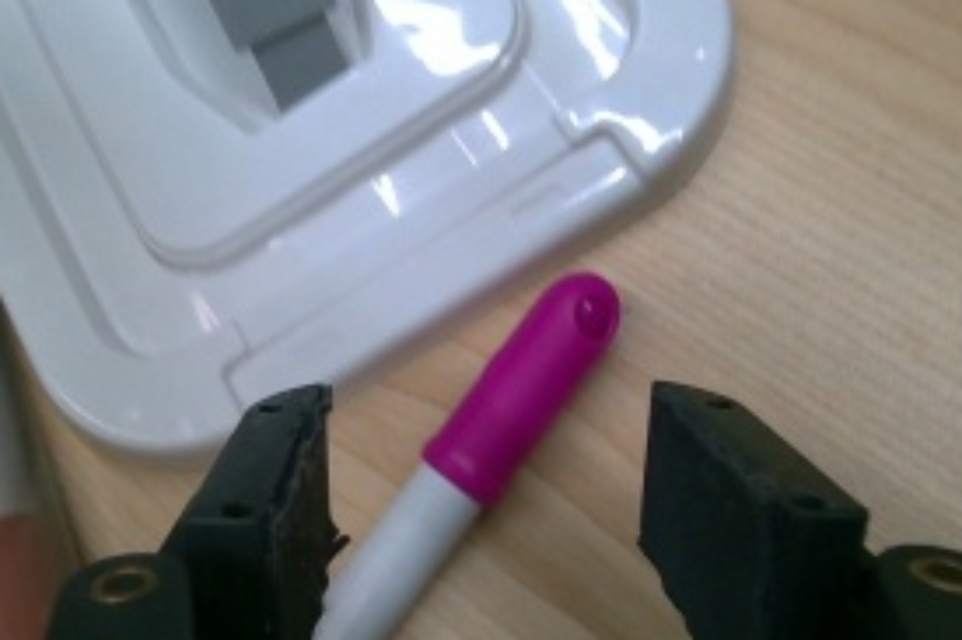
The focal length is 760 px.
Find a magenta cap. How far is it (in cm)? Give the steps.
Location: (533, 375)
Edges: (455, 481), (603, 282)
Span in pixels = √((603 - 455)² + (481 - 282)²) = 248 px
Physical span ≈ 4.6 cm
Distance = focal length · physical span / span in pixels = 760 · 4.6 / 248 = 14.1 cm
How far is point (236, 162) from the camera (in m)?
0.17
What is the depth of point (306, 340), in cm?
15.8
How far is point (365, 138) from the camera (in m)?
0.16
